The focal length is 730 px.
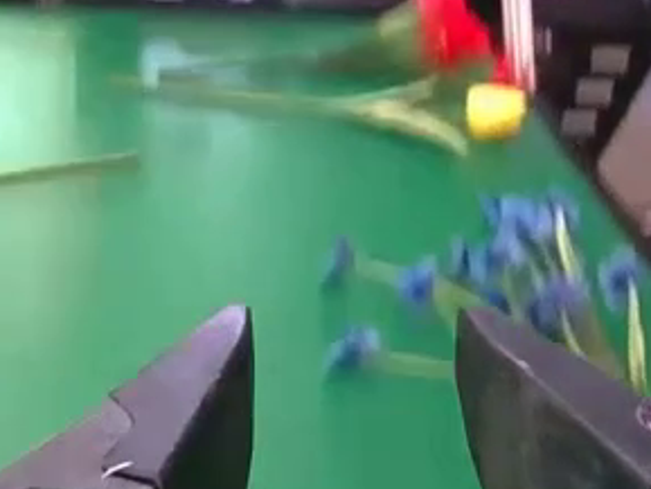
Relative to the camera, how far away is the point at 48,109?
1.727 ft

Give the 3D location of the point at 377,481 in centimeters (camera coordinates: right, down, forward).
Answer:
(2.5, 11.6, 36.5)

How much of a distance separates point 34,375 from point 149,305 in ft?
0.24

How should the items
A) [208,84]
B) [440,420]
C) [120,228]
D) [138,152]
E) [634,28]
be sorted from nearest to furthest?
[440,420] < [120,228] < [138,152] < [208,84] < [634,28]

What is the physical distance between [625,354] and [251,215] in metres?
0.24

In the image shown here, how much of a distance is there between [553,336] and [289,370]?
0.502ft

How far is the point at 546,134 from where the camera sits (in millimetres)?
629

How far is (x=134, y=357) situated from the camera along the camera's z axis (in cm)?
38.7

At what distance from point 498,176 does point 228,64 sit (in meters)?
0.24

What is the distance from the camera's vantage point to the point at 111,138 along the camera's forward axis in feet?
1.70

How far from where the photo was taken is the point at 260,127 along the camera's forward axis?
0.56 metres

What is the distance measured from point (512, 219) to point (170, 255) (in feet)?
0.72

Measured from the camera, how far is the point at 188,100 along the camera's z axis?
567 mm

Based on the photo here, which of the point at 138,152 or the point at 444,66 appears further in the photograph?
the point at 444,66

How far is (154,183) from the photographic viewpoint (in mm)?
489

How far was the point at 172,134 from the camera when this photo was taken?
53.2 centimetres

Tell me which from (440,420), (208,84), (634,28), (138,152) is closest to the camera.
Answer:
(440,420)

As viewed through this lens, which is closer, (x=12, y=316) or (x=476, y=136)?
(x=12, y=316)

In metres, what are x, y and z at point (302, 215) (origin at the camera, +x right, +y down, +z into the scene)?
(-0.016, -0.020, 0.495)

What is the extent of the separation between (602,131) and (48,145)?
0.68 metres

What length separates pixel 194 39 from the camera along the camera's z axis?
63.5 centimetres

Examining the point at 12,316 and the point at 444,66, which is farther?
the point at 444,66

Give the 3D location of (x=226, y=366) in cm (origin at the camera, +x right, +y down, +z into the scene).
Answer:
(-1.1, 1.4, 8.2)
